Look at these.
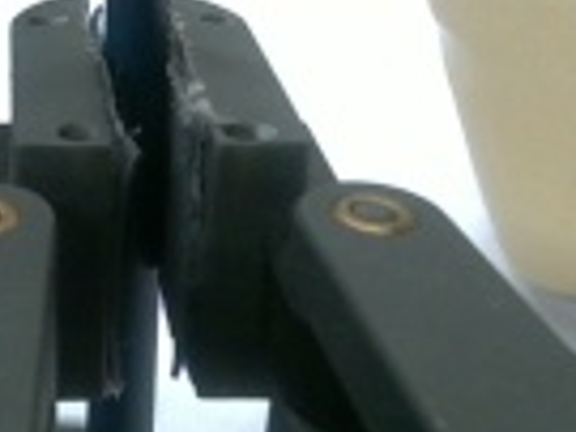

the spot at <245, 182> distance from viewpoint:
3.3 inches
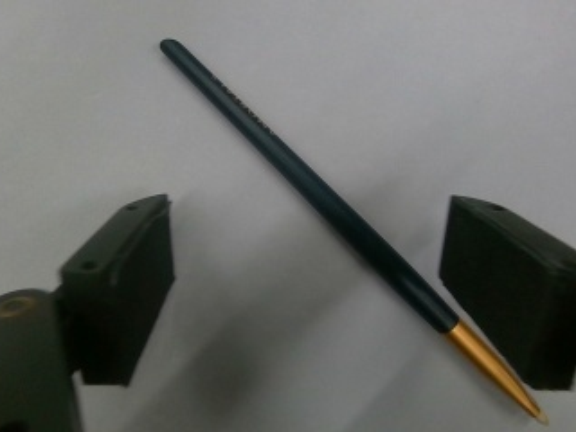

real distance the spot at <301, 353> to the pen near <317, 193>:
1.9 inches
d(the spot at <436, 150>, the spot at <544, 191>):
1.4 inches
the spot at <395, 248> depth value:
4.6 inches
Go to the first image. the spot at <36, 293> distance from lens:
2.6 inches
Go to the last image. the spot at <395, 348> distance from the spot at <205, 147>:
3.2 inches
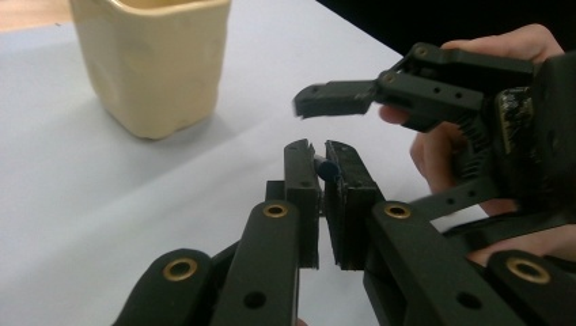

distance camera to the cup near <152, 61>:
7.3 inches
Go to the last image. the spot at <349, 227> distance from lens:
3.3 inches
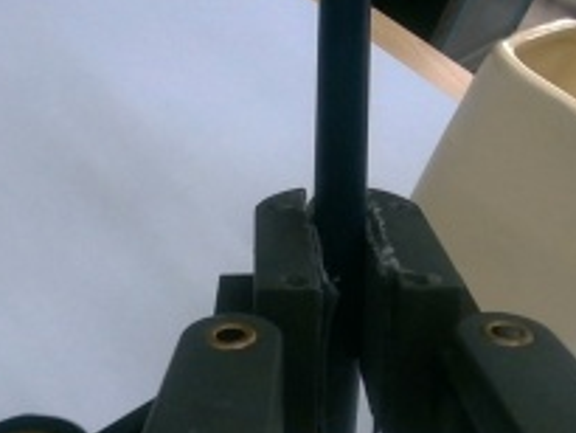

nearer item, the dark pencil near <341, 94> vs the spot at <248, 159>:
the dark pencil near <341, 94>
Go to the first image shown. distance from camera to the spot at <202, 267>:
3.4 inches
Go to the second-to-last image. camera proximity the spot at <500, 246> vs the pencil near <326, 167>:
the pencil near <326, 167>
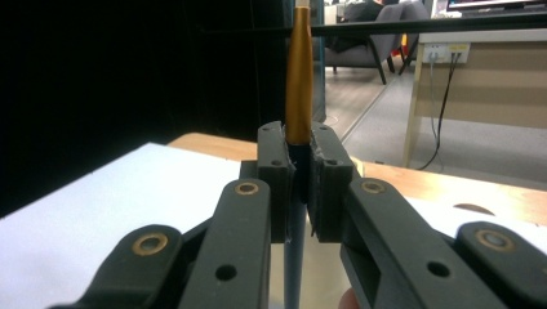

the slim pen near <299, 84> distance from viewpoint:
3.8 inches
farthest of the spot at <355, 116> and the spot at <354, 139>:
the spot at <355, 116>
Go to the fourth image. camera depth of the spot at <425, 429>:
3.2 inches
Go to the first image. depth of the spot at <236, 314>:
3.4 inches
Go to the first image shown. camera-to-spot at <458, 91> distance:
9.5 inches
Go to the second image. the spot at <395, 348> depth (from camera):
4.7 inches
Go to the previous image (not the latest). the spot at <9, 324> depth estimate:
7.9 inches
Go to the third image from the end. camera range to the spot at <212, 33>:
8.1 inches
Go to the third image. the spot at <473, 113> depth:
5.8 inches
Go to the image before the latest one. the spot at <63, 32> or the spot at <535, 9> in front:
the spot at <63, 32>
